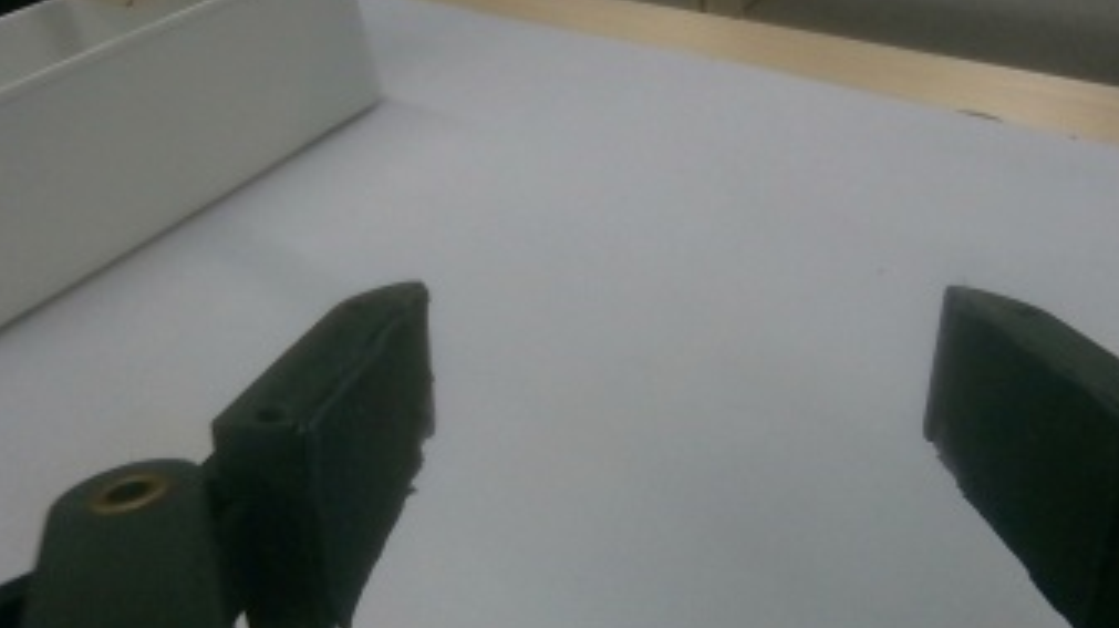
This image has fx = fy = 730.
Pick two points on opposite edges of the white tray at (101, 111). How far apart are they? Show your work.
Real size ≈ 13.3 cm
Edge pixels: (42, 4), (168, 223)
Apparent size = √((168 - 42)² + (223 - 4)²) = 253 px
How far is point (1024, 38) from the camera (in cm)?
178.4
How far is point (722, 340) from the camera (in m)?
0.277
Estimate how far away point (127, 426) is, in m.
0.276
